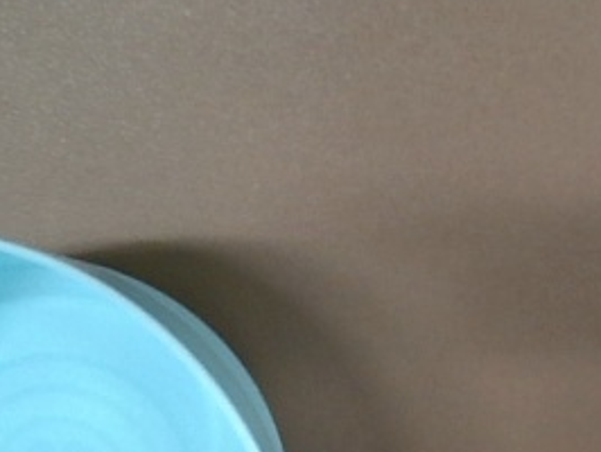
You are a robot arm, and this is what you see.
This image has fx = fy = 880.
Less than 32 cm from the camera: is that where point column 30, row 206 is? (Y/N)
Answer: Y
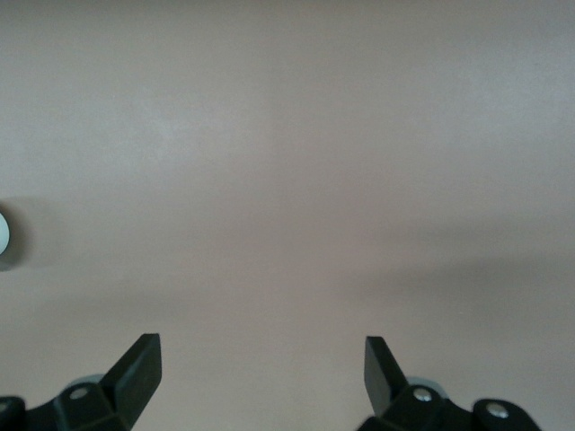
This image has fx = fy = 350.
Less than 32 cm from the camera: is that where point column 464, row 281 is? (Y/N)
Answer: N
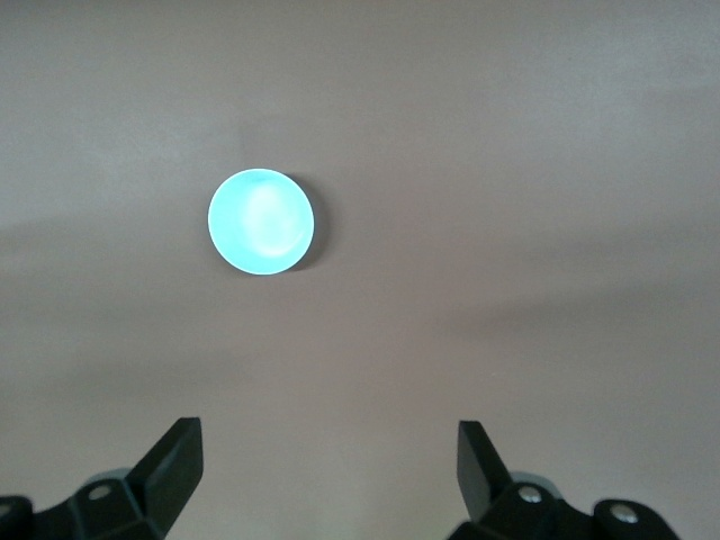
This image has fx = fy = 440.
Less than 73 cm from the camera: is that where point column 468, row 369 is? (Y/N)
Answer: Y
